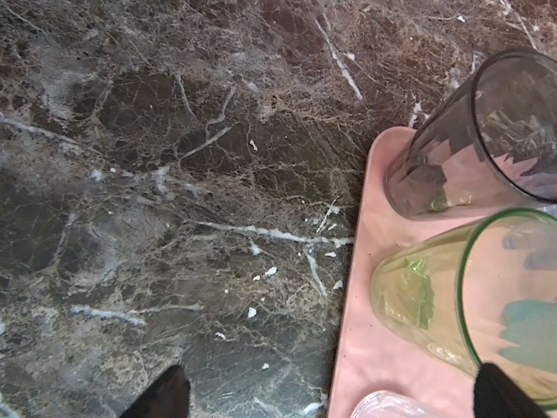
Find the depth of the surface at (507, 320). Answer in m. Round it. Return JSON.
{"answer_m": 0.21}

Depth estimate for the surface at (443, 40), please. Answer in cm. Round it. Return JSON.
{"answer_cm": 34}

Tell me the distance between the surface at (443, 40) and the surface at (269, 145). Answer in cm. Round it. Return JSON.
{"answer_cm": 22}

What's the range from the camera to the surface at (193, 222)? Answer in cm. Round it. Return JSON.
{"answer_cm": 28}

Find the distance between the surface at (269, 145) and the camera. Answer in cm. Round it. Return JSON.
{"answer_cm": 30}

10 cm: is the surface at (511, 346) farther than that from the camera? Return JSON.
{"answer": true}

